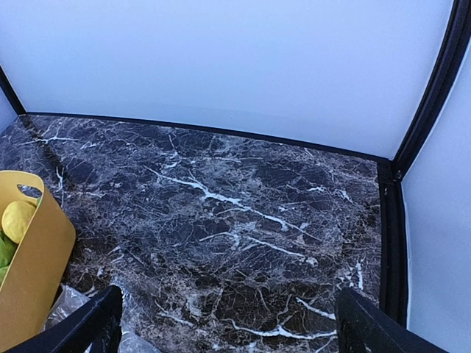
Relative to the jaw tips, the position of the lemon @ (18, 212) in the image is higher.
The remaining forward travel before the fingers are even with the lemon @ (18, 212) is 19.5 cm.
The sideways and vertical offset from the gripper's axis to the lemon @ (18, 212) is 34.9 cm to the left and 10.2 cm down.
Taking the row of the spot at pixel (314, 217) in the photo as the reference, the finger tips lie below it.
